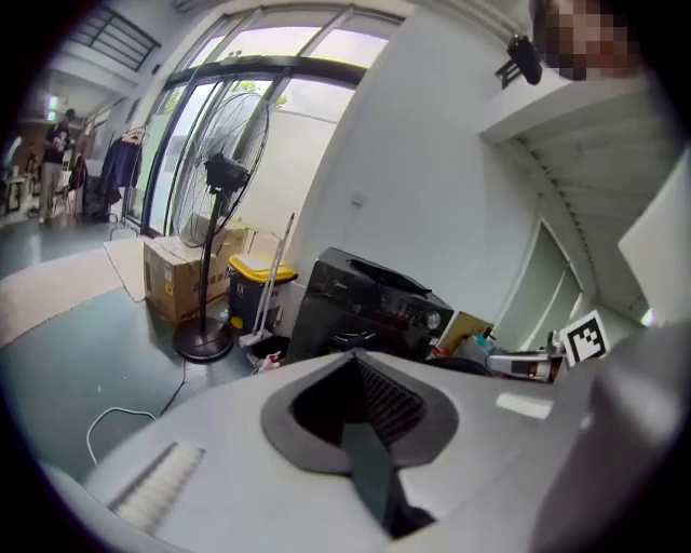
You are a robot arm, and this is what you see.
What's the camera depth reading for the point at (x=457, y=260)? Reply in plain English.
About 1.259 m.

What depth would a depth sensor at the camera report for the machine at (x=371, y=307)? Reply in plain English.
Close to 0.551 m.

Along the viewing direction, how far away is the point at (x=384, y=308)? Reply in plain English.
Its depth is about 0.553 m.

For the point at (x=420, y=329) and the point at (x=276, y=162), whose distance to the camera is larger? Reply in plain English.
The point at (x=276, y=162) is further.

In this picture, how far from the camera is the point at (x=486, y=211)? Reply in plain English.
1.145 m or so.

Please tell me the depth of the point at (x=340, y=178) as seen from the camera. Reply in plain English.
That's 1.099 m.

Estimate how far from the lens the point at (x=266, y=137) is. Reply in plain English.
1.225 m, roughly.

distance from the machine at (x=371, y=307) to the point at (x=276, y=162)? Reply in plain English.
Close to 1.583 m.

